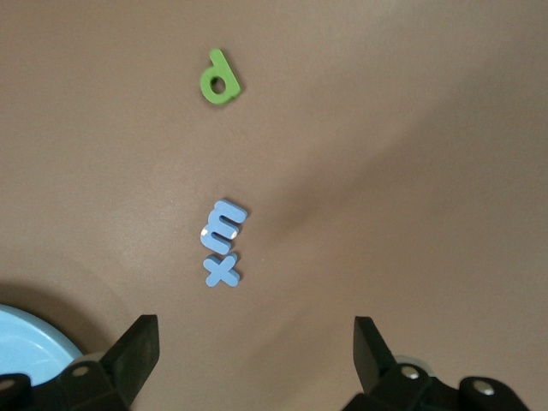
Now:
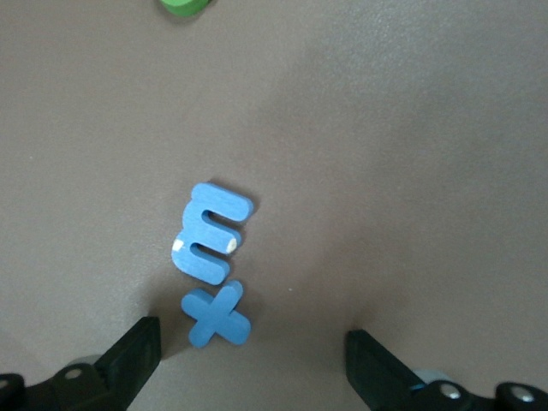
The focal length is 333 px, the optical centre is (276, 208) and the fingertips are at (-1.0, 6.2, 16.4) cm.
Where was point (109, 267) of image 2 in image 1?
[161, 238]
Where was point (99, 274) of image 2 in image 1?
[156, 242]
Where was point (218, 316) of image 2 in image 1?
[223, 271]
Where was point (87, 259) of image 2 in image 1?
[149, 233]
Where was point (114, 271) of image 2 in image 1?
[165, 241]
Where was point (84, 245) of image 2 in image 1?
[146, 225]
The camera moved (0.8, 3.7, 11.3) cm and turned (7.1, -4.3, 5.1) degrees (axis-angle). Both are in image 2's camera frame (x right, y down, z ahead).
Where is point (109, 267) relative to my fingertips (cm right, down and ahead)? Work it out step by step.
Same point in image 1: (161, 238)
Lens distortion: small
Corrected for the turn = (161, 238) rotated by (-7.1, 4.3, -5.1) degrees = (191, 288)
Parallax in x = 191 - 109 = 82 px
Pixels from centre = 191 - 276 = -85 px
Depth = (focal length × move right - pixels from centre × move ahead) / parallax = (333 × 0.8 - (-85) × 11.3) / 82 = (266.4 - (-960.5)) / 82 = 1226.9 / 82 = 15.0 cm
Right of the camera = (x - centre x) × depth / focal length = (109 - 276) × 15.0 / 333 = -7.5 cm
Down from the camera = (y - centre y) × depth / focal length = (267 - 208) × 15.0 / 333 = 2.7 cm
From the fingertips = (right, down, depth) - fingertips = (-7.5, 2.7, 15.0) - (-1.0, 6.2, 16.4) = (-6.5, -3.5, -1.4) cm
Would the fingertips close on that exact spot? no
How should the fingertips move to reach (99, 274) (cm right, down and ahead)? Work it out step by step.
Same point in image 1: (156, 242)
Lens distortion: small
Corrected for the turn = (156, 242) rotated by (-7.1, 4.3, -5.1) degrees = (187, 293)
Parallax in x = 187 - 99 = 88 px
Pixels from centre = 187 - 276 = -89 px
Depth = (focal length × move right - pixels from centre × move ahead) / parallax = (333 × 0.8 - (-89) × 11.3) / 88 = (266.4 - (-1005.7)) / 88 = 1272.1 / 88 = 14.5 cm
Right of the camera = (x - centre x) × depth / focal length = (99 - 276) × 14.5 / 333 = -7.7 cm
Down from the camera = (y - centre y) × depth / focal length = (274 - 208) × 14.5 / 333 = 2.9 cm
From the fingertips = (right, down, depth) - fingertips = (-7.7, 2.9, 14.5) - (-1.0, 6.2, 16.4) = (-6.7, -3.3, -1.9) cm
Would the fingertips close on that exact spot? no
